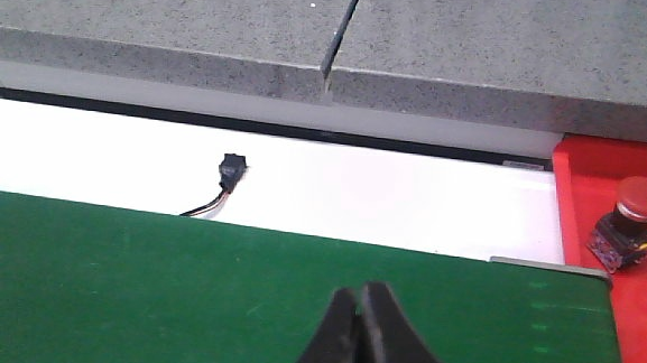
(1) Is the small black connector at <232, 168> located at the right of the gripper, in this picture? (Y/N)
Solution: N.
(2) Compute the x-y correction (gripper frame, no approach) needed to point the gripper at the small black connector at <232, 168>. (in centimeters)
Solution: 12.0 left, then 10.0 down
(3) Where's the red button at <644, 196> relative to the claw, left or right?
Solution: right
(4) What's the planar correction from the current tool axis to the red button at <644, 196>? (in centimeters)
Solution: 20.4 right, then 8.2 down
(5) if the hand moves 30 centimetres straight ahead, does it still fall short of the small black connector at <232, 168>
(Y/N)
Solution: Y.
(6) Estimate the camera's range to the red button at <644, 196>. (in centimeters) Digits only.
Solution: 40.3
